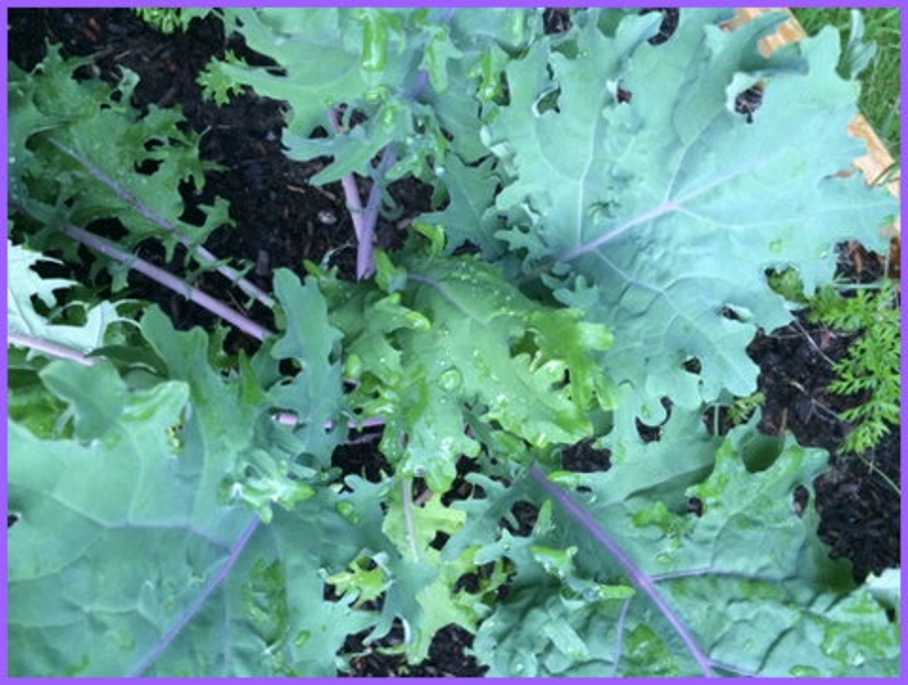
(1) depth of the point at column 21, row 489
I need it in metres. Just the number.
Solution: 0.534
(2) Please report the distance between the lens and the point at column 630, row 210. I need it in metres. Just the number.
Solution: 0.674
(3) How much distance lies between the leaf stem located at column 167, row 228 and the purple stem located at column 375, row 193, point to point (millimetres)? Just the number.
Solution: 119
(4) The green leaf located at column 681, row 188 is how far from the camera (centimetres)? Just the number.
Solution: 66.2
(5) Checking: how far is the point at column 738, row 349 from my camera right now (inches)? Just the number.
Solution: 25.9
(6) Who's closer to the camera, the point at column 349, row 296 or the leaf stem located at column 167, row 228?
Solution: point at column 349, row 296
